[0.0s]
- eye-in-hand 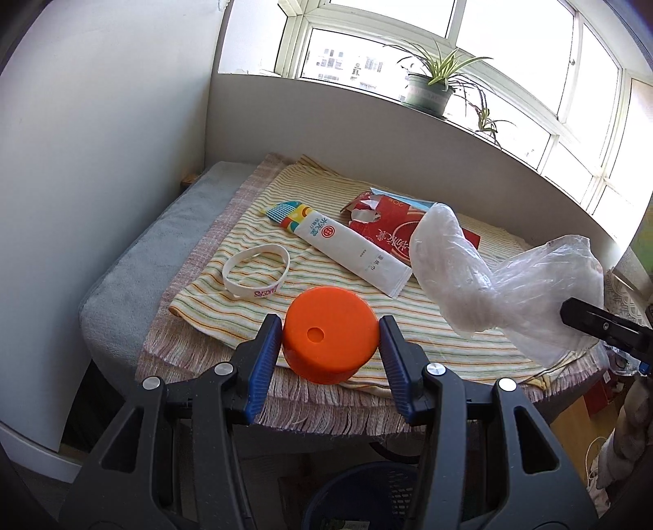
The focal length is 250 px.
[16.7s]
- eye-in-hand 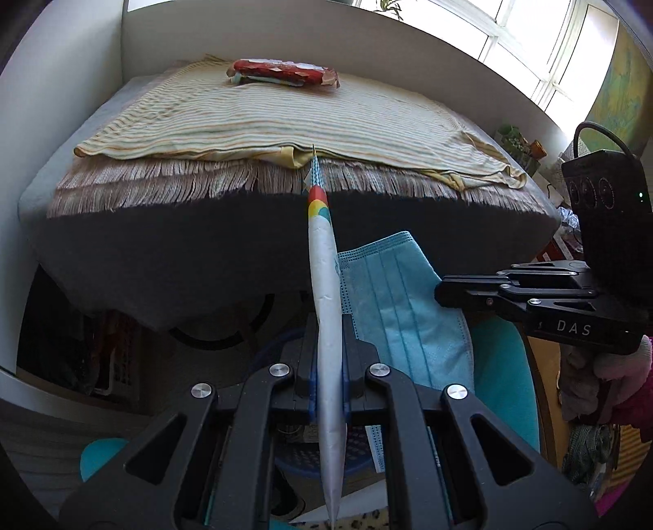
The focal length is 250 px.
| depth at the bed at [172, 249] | 0.20 m |
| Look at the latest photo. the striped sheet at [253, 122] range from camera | 0.19 m |
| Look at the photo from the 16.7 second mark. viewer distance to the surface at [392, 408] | 0.06 m |
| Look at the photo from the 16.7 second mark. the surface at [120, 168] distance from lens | 0.15 m |
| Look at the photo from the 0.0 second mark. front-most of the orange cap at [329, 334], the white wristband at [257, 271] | the orange cap |
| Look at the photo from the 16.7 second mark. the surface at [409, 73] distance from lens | 0.47 m |
